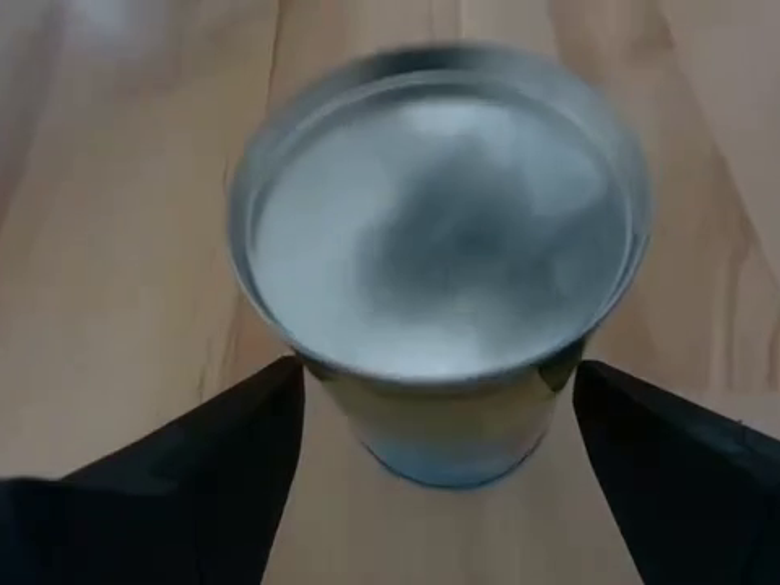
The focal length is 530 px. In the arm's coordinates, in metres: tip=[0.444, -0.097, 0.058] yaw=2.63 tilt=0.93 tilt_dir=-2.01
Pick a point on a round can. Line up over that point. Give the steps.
Round can: pixel (441, 203)
Where the gripper would land: (452, 390)
Offset right in the image ≈ 0.001 m
Offset up in the image ≈ 0.017 m
Image right, in the arm's axes = (cos(yaw), sin(yaw)) = (cos(2.63), sin(2.63)) = (-0.872, 0.490)
Image up, in the arm's axes = (-sin(yaw), cos(yaw)) = (-0.490, -0.872)
Move = offset right × image right + offset up × image up = 0.001 × (-0.872, 0.490) + 0.017 × (-0.490, -0.872) = (-0.009, -0.014) m
Target = tip + move = (0.444, -0.097) + (-0.009, -0.014) = (0.435, -0.111) m
Length of the move = √((-0.009)² + (-0.014)²) = 0.017 m
Lined up before moving (within 0.02 m)? 0.017 < 0.02, so yes
